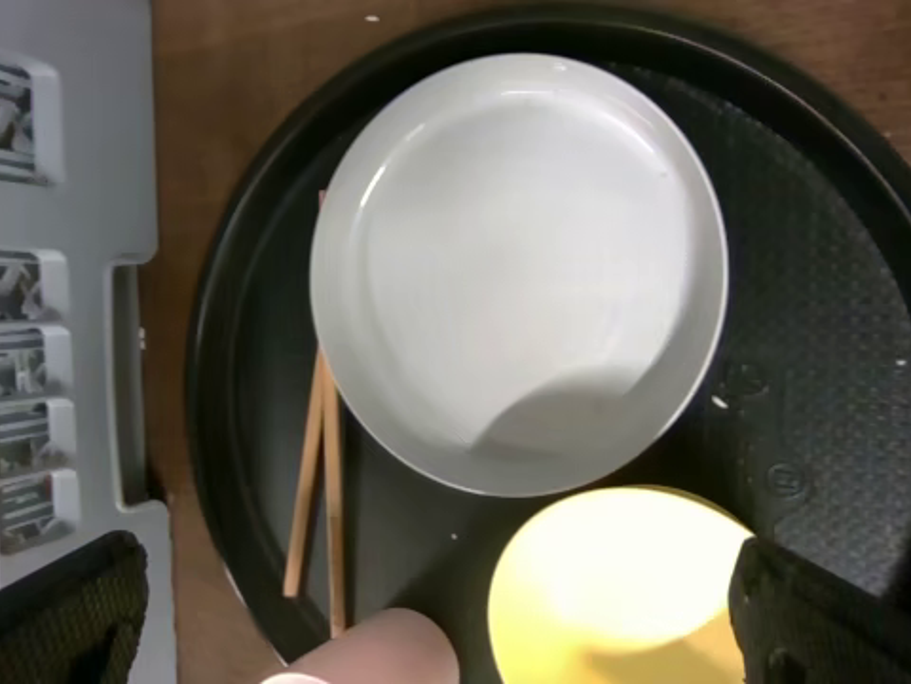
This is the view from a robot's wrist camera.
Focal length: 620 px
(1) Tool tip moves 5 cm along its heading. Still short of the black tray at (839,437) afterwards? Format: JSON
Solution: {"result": true}
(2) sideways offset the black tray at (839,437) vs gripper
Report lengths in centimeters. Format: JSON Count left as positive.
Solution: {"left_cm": -15.1}
